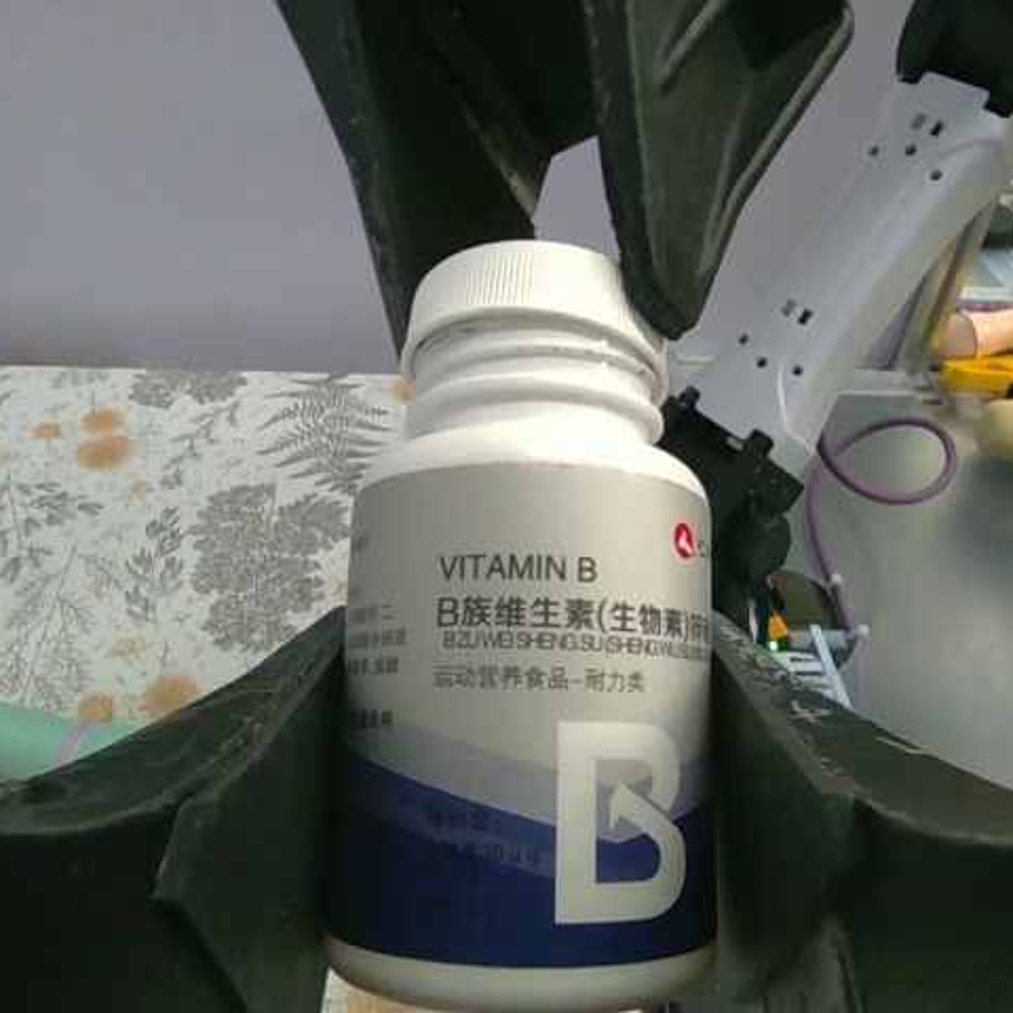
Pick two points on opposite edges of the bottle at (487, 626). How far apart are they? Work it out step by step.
True size ≈ 4.6 cm
Edge pixels: (347, 626), (710, 626)
Size in pixels = 710 − 347 = 363 px
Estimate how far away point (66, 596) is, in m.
0.553
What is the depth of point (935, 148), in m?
0.421
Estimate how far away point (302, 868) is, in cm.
10.6
